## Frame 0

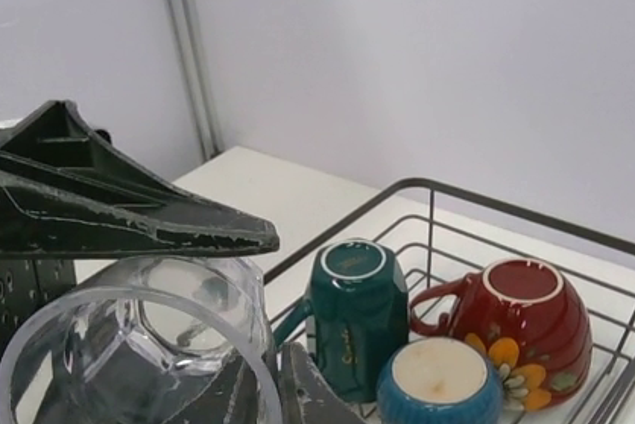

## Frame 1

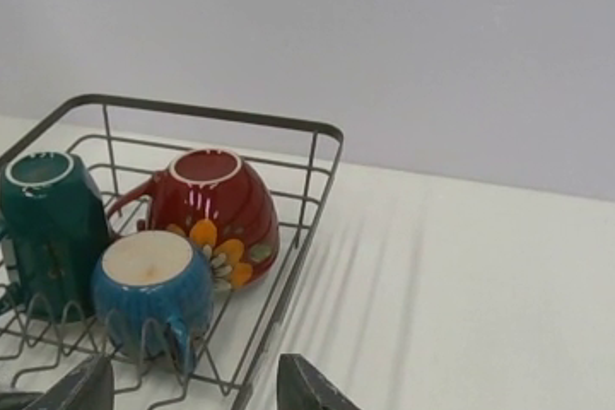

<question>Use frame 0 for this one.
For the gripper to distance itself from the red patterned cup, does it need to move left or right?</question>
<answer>left</answer>
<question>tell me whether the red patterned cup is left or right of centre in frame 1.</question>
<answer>left</answer>
